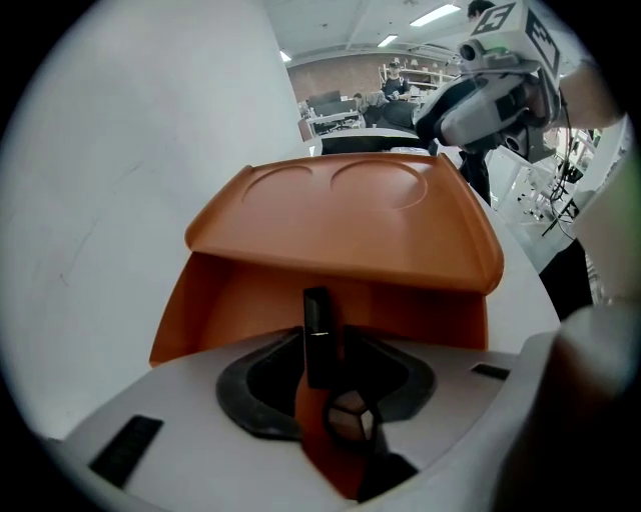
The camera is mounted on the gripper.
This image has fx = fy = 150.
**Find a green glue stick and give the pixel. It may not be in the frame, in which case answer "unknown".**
unknown

**Check whether the camera can see a black stick.**
Yes

